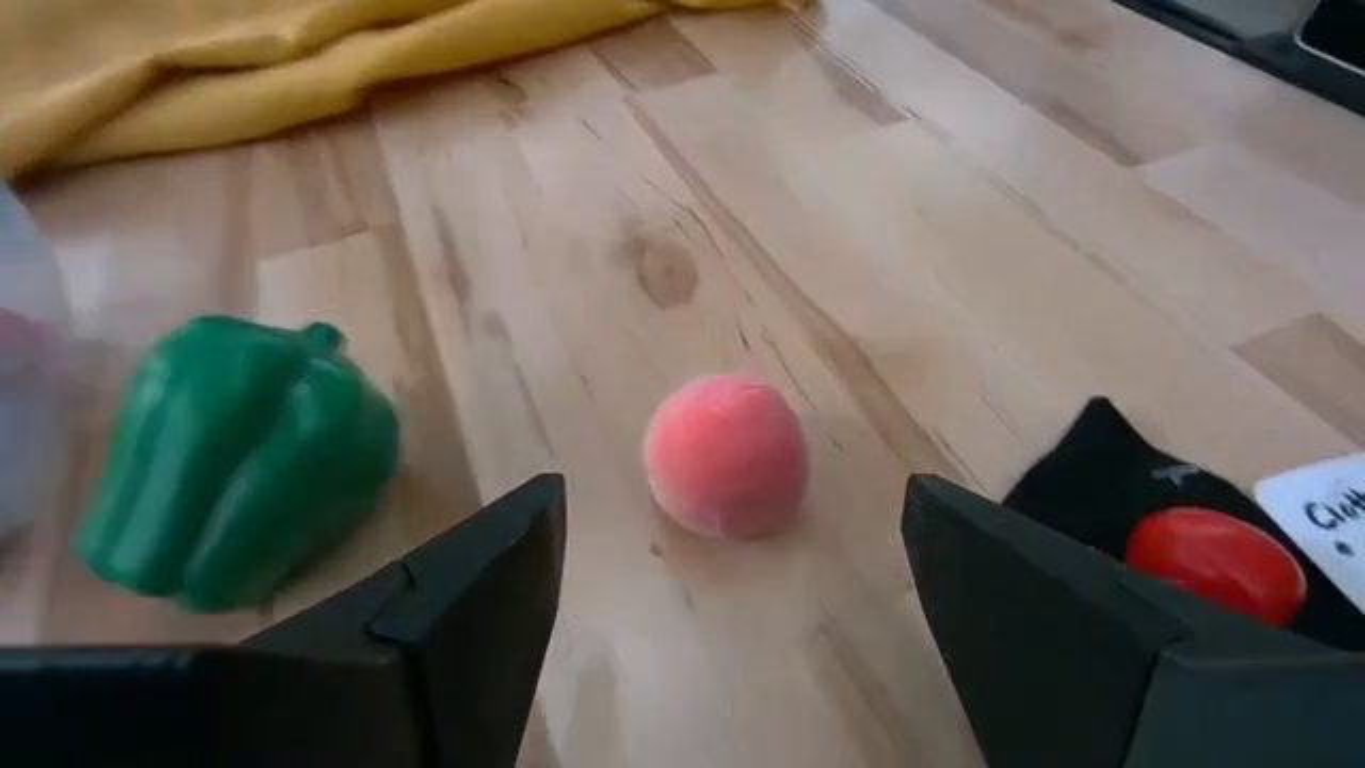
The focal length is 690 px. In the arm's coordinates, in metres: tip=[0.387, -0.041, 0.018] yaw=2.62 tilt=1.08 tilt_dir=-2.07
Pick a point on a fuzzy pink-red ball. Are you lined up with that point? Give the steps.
Fuzzy pink-red ball: at (728, 470)
Spot straight below the gripper: (749, 603)
Gap right in the image ≈ -0.003 m
Gap up in the image ≈ 0.017 m
Image right, in the arm's axes = (cos(yaw), sin(yaw)) = (cos(2.62), sin(2.62)) = (-0.867, 0.498)
Image up, in the arm's axes = (-sin(yaw), cos(yaw)) = (-0.498, -0.867)
Move = gap right × image right + gap up × image up = -0.003 × (-0.867, 0.498) + 0.017 × (-0.498, -0.867) = (-0.006, -0.016) m
New position = tip + move = (0.387, -0.041) + (-0.006, -0.016) = (0.381, -0.057) m
Length of the move = √((-0.006)² + (-0.016)²) = 0.017 m
Lined up (within 0.02 m)? 0.017 < 0.02, so yes
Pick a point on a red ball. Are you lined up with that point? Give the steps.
Red ball: at (1197, 547)
Spot straight below the gripper: (749, 603)
Gap right in the image ≈ 0.077 m
Gap up in the image ≈ -0.001 m
Image right, in the arm's axes = (cos(yaw), sin(yaw)) = (cos(2.62), sin(2.62)) = (-0.867, 0.498)
Image up, in the arm's axes = (-sin(yaw), cos(yaw)) = (-0.498, -0.867)
Move = gap right × image right + gap up × image up = 0.077 × (-0.867, 0.498) + (-0.001) × (-0.498, -0.867) = (-0.066, 0.039) m
New position = tip + move = (0.387, -0.041) + (-0.066, 0.039) = (0.321, -0.002) m
Length of the move = √((-0.066)² + 0.039²) = 0.077 m
Lined up (within 0.02 m)? 0.077 ≥ 0.02, so no
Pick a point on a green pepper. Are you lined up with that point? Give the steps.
Green pepper: at (252, 446)
Spot straight below the gripper: (749, 603)
Gap right in the image ≈ -0.085 m
Gap up in the image ≈ 0.014 m
Image right, in the arm's axes = (cos(yaw), sin(yaw)) = (cos(2.62), sin(2.62)) = (-0.867, 0.498)
Image up, in the arm's axes = (-sin(yaw), cos(yaw)) = (-0.498, -0.867)
Move = gap right × image right + gap up × image up = -0.085 × (-0.867, 0.498) + 0.014 × (-0.498, -0.867) = (0.067, -0.054) m
New position = tip + move = (0.387, -0.041) + (0.067, -0.054) = (0.454, -0.095) m
Length of the move = √(0.067² + (-0.054)²) = 0.086 m
Lined up (within 0.02 m)? 0.086 ≥ 0.02, so no
